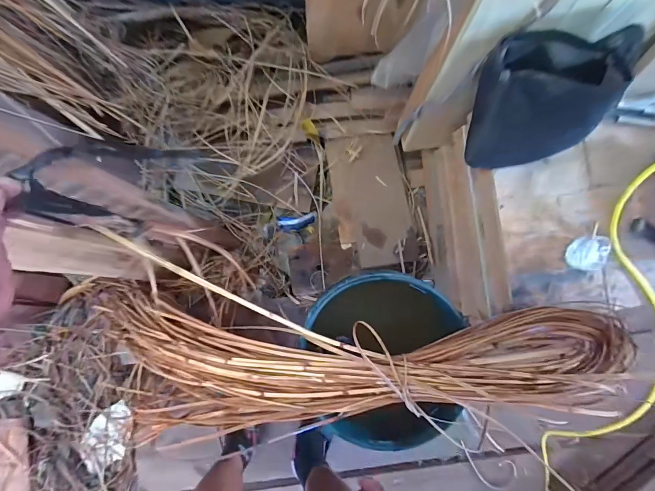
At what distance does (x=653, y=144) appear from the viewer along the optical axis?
55.5 cm

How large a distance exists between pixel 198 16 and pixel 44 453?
1.339m

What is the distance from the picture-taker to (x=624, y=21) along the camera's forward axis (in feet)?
1.533

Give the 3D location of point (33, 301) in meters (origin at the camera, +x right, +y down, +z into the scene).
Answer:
(-0.884, 0.168, 1.025)

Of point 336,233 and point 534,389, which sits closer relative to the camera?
point 534,389

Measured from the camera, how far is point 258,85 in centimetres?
83.2

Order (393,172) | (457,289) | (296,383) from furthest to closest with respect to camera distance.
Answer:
1. (393,172)
2. (457,289)
3. (296,383)

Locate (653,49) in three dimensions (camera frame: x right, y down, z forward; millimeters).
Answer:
(495, -299, 505)

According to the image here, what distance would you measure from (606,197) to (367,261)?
1.620ft

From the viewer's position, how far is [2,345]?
103.5 cm

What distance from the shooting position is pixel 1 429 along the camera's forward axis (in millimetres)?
1047

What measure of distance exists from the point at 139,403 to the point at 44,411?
0.440m

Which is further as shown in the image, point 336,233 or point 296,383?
point 336,233

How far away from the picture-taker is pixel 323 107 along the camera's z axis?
907 millimetres

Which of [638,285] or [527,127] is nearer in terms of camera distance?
[527,127]

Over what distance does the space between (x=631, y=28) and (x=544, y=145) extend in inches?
6.51

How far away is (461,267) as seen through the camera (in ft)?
2.545

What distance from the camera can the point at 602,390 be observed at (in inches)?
18.46

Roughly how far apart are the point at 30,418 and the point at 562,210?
4.946 ft

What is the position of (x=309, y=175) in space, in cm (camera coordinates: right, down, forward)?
(-5.2, -20.6, 98.7)

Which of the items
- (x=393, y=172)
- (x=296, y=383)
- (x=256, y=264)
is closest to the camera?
(x=296, y=383)

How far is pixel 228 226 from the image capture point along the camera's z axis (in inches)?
40.45

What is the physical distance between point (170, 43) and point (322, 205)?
59.3cm
